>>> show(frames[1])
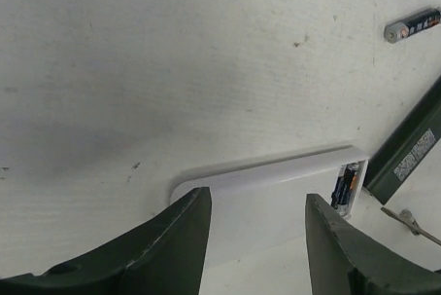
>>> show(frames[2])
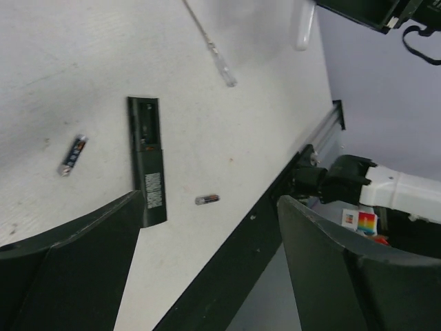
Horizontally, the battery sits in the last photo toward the left.
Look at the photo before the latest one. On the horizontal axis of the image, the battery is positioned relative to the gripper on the right.
